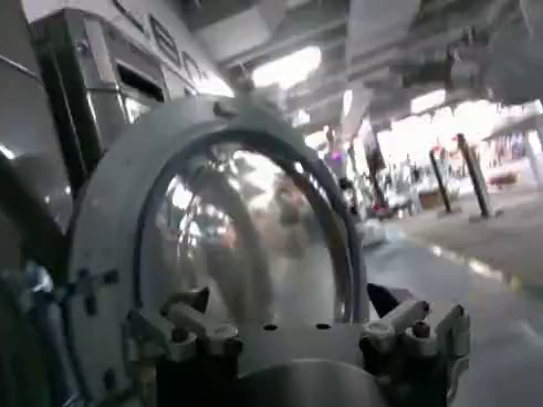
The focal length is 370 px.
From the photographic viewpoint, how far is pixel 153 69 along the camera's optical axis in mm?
709

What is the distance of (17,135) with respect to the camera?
1.308 ft

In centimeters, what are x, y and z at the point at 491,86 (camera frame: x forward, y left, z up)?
(63.2, -38.4, 20.4)

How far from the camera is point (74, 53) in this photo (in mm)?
534

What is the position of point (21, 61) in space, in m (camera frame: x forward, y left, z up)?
(0.426, 0.291, 0.165)

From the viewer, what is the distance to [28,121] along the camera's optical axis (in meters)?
0.421

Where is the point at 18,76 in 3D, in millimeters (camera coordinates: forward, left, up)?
(420, 290, 145)

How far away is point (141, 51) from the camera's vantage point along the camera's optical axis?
2.237 ft

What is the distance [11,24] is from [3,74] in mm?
70

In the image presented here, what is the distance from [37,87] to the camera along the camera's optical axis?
44.6 cm

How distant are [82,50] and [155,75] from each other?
0.575ft

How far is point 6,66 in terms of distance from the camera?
15.94 inches

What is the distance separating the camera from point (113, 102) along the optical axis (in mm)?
560

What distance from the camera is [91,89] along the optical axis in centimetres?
53.8
